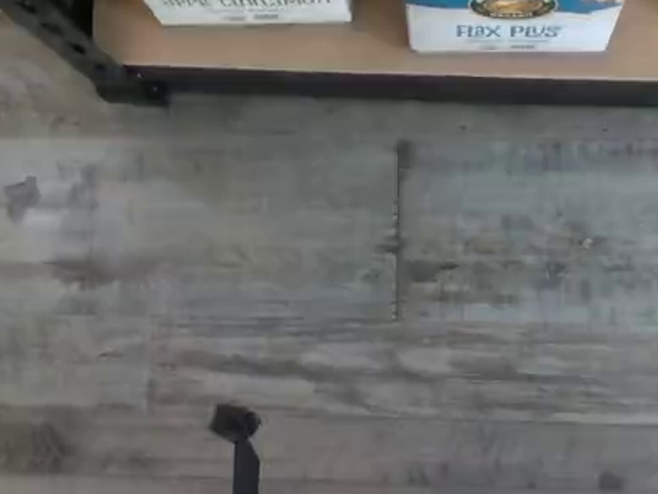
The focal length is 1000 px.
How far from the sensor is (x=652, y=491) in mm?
685

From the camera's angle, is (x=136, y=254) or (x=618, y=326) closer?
(x=618, y=326)

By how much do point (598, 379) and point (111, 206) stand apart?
37.7 centimetres

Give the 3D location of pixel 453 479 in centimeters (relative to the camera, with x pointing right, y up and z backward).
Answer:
(8.8, -16.6, -70.4)

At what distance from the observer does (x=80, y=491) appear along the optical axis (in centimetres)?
74.2

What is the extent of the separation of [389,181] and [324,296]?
96 mm

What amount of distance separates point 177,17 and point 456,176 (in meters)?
0.22

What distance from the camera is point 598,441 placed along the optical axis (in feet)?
2.27

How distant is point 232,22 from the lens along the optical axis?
2.180ft

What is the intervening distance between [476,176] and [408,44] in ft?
0.38

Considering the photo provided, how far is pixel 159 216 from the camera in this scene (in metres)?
0.76

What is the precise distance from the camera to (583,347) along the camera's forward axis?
70.1 cm

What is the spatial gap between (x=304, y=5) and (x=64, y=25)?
0.464 feet

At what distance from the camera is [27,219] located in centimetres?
76.8

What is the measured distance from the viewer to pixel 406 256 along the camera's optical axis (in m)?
0.72

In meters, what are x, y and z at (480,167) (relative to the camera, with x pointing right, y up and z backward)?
(0.109, 0.058, -0.725)

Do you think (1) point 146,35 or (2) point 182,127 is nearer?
(1) point 146,35

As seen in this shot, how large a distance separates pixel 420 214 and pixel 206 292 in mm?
166

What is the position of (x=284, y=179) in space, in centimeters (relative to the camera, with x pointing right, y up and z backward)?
(-3.2, 4.9, -74.4)

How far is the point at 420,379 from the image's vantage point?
2.344 feet
